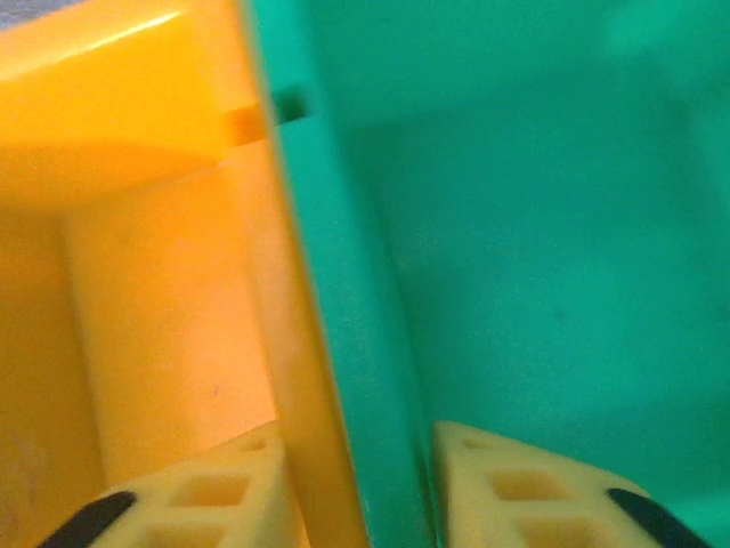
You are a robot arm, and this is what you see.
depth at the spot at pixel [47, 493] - 0.14 m
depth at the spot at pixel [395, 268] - 0.15 m
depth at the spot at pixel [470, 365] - 0.15 m
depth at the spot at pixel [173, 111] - 0.12 m
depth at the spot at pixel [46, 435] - 0.14 m
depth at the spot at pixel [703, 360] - 0.14 m
